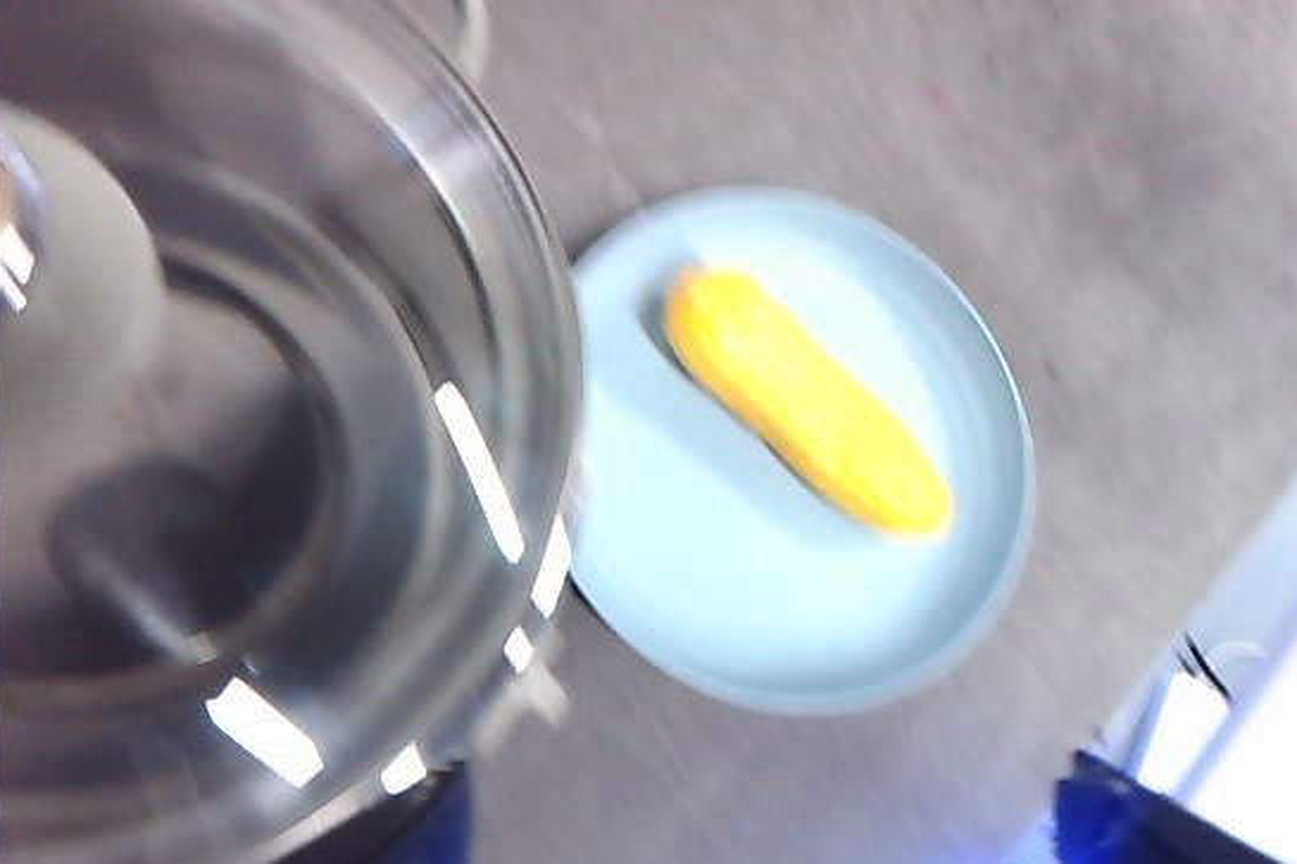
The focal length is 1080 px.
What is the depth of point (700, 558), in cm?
39.7
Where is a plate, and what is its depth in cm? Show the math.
Pixel: (784, 608)
Edges: (802, 713), (807, 196)
Apparent span = sqrt((807 - 802)**2 + (713 - 196)**2) = 517 px
Real span ~ 20.0 cm
Depth = focal length * real span / apparent span = 1080 * 20.0 / 517 = 41.8 cm
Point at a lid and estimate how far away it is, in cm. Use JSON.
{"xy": [286, 379], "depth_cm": 34.2}
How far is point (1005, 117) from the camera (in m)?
0.486
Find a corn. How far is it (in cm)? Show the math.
Pixel: (736, 339)
Edges: (676, 283), (941, 530)
Apparent span = sqrt((941 - 676)**2 + (530 - 283)**2) = 362 px
Real span ~ 13.5 cm
Depth = focal length * real span / apparent span = 1080 * 13.5 / 362 = 40.3 cm
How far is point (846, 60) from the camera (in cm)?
46.3
